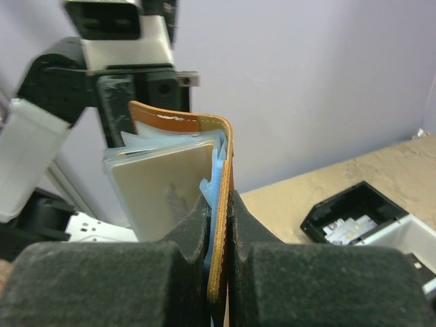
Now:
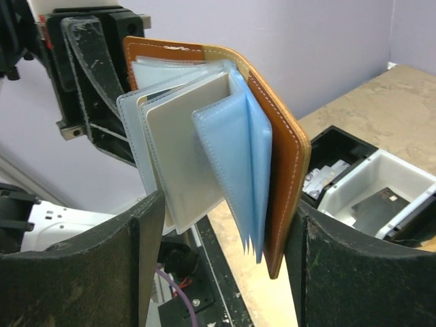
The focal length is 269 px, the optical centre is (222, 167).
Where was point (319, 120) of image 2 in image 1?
[346, 172]
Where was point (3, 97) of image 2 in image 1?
hidden
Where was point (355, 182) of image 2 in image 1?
[382, 242]
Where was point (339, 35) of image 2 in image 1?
[380, 96]
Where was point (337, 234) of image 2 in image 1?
on the gripper
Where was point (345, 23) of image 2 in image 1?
[388, 87]
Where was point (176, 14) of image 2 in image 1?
[239, 50]
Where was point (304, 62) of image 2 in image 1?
[343, 114]
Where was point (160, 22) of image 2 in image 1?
[223, 55]
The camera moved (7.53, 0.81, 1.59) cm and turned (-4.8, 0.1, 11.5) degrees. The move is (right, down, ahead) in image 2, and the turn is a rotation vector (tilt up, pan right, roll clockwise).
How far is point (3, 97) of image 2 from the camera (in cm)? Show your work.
In image 1: hidden, so can't triangulate
Estimated depth ≈ 52.7 cm
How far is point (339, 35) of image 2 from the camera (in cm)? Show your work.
In image 1: (380, 96)
Lens distortion: small
Corrected for the turn = (380, 96) rotated by (4.8, -0.1, -11.5) degrees = (364, 40)
Shift in x = 364 - 339 = 25 px
Pixels from centre = 364 - 222 = 142 px
Depth = (focal length × move right - pixels from centre × move ahead) / shift = (269 × 7.53 - 142 × 1.59) / 25 = (2025.57 - 225.78) / 25 = 1799.79 / 25 = 72.0 cm
